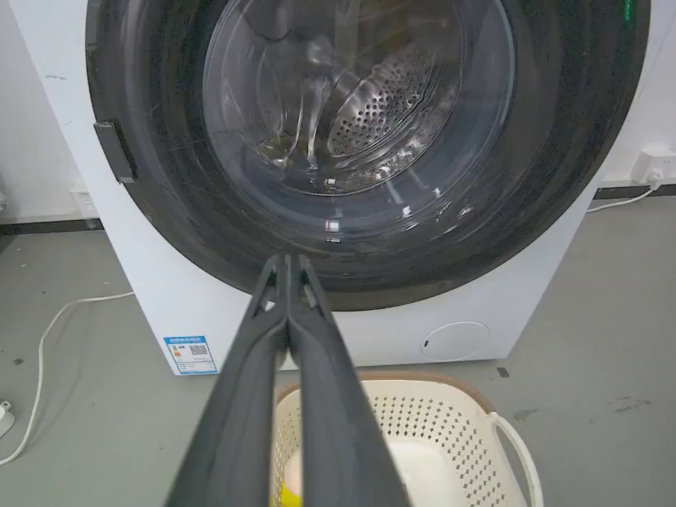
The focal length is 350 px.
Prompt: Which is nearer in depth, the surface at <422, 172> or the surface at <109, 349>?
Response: The surface at <422, 172>.

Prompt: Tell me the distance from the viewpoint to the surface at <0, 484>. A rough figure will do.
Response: 45 cm.

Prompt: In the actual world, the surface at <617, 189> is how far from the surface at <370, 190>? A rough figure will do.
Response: 104 cm.

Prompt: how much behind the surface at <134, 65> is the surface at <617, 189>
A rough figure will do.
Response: 82 cm.

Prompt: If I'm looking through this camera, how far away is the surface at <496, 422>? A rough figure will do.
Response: 43 cm.

